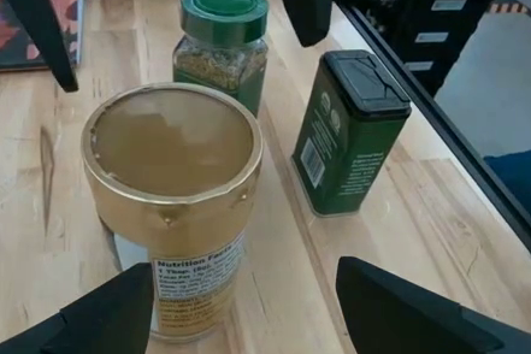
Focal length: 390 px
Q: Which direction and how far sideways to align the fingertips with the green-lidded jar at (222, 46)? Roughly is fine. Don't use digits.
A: Five millimetres to the left
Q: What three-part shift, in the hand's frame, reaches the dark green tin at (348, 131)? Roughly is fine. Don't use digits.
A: Sixty-one millimetres to the right, then twenty-six millimetres up, then one hundred six millimetres forward
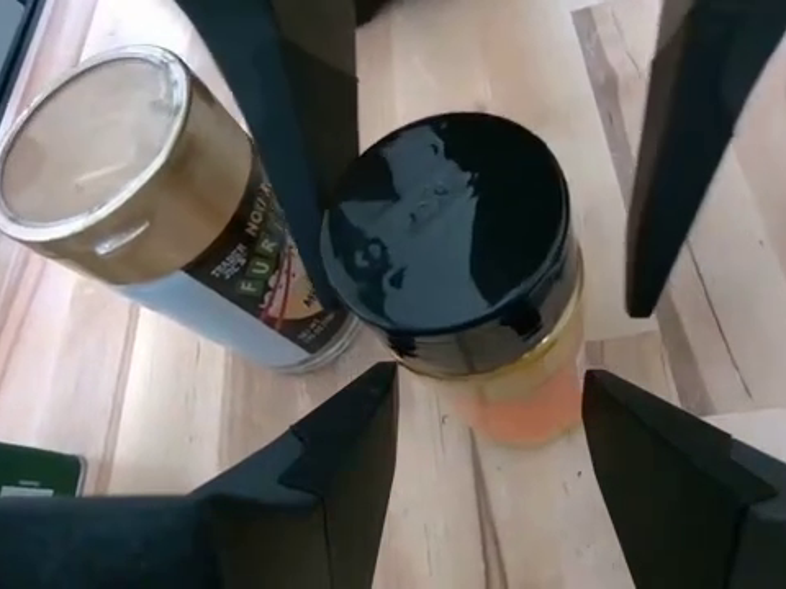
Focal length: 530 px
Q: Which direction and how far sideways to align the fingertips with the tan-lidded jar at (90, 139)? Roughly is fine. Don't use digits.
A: Ninety-nine millimetres to the left
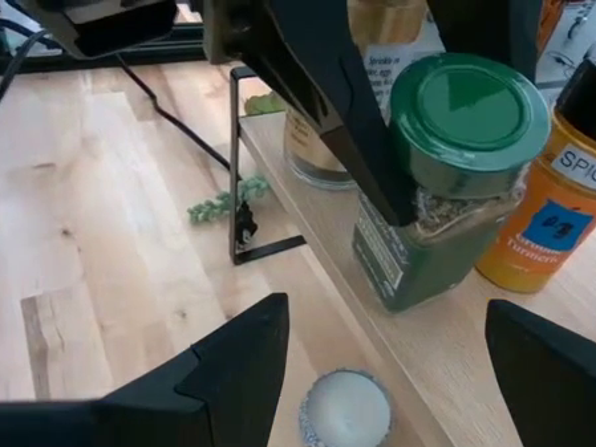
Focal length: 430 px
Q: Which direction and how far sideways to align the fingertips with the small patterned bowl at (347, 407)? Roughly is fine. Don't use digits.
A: Thirteen millimetres to the left
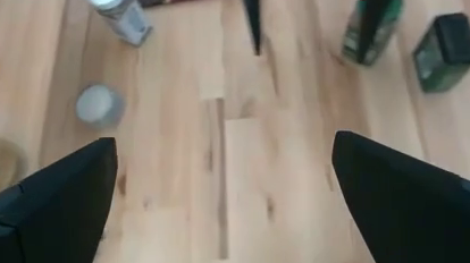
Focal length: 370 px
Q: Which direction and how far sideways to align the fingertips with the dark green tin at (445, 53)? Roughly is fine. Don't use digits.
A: Two hundred forty-two millimetres to the right
